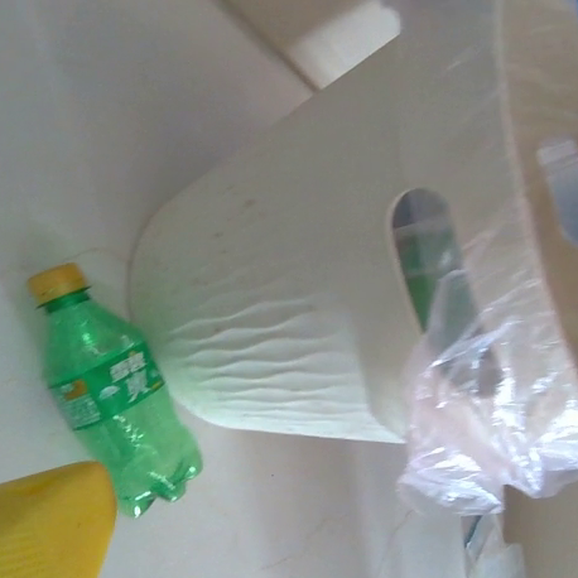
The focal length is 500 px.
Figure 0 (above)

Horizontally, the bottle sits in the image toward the left.
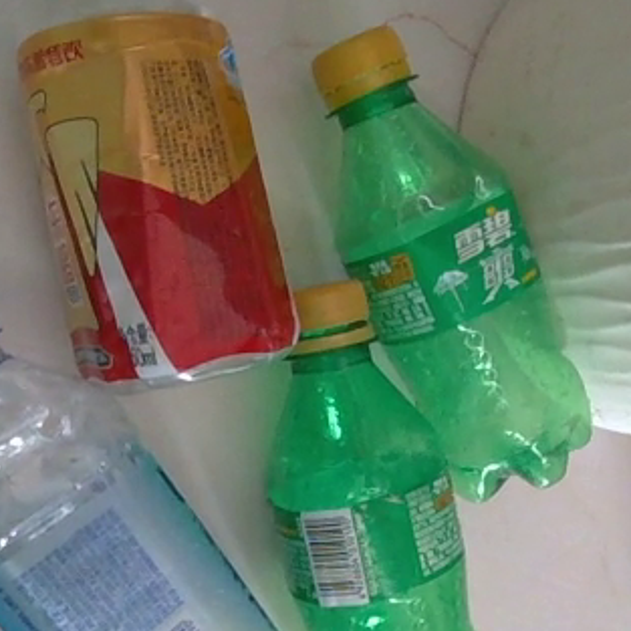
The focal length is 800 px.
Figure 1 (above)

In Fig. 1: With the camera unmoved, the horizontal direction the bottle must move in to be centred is left.
